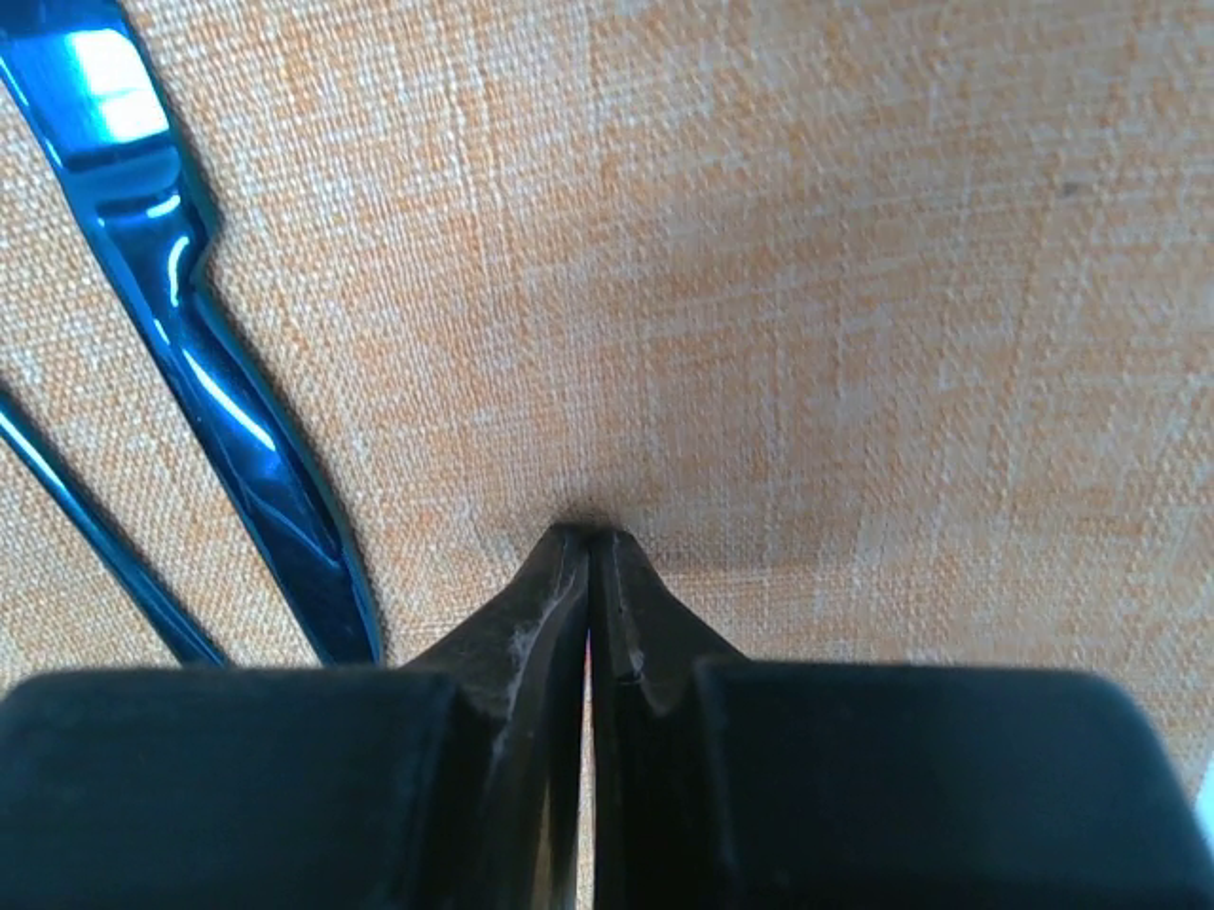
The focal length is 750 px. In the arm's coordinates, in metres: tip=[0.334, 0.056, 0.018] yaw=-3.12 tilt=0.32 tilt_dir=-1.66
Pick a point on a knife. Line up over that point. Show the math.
Knife: at (73, 61)
Where the gripper would land: (589, 542)
Offset right in the picture: about -0.070 m
Offset up in the picture: about 0.087 m
Picture right, in the arm's axes = (cos(yaw), sin(yaw)) = (cos(-3.12), sin(-3.12)) = (-1.000, -0.022)
Picture up, in the arm's axes = (-sin(yaw), cos(yaw)) = (0.022, -1.000)
Move = offset right * picture right + offset up * picture up = -0.070 * (-1.000, -0.022) + 0.087 * (0.022, -1.000) = (0.072, -0.085) m
Goal = tip + move = (0.334, 0.056) + (0.072, -0.085) = (0.406, -0.029) m
Length of the move = sqrt(0.072^2 + (-0.085)^2) = 0.111 m
Already lined up (within 0.02 m)? 0.111 >= 0.02, so no
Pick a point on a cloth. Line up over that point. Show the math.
Cloth: at (820, 294)
Where the gripper would land: (589, 542)
Offset right in the picture: about 0.039 m
Offset up in the picture: about 0.051 m
Picture right, in the arm's axes = (cos(yaw), sin(yaw)) = (cos(-3.12), sin(-3.12)) = (-1.000, -0.022)
Picture up, in the arm's axes = (-sin(yaw), cos(yaw)) = (0.022, -1.000)
Move = offset right * picture right + offset up * picture up = 0.039 * (-1.000, -0.022) + 0.051 * (0.022, -1.000) = (-0.038, -0.052) m
Goal = tip + move = (0.334, 0.056) + (-0.038, -0.052) = (0.296, 0.004) m
Length of the move = sqrt((-0.038)^2 + (-0.052)^2) = 0.064 m
Already lined up (within 0.02 m)? 0.064 >= 0.02, so no
